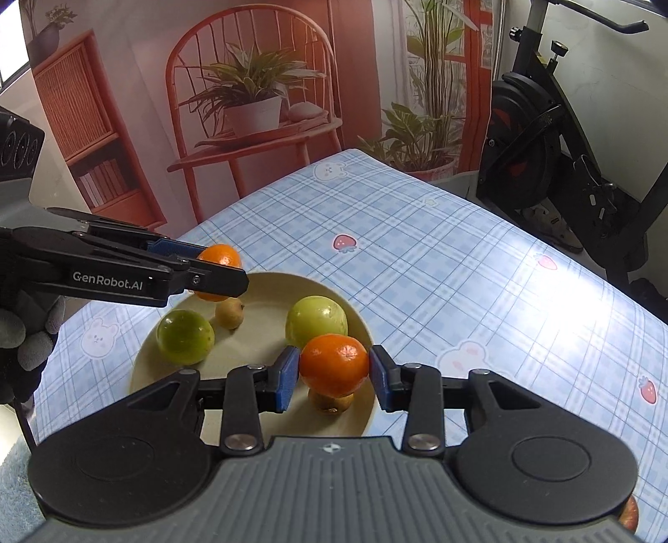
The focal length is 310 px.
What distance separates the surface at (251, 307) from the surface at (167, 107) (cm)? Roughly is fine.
66

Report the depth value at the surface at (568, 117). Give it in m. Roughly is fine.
0.66

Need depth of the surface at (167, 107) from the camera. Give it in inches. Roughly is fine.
25

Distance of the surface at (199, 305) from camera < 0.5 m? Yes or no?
yes

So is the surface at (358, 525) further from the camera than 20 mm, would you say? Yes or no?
yes

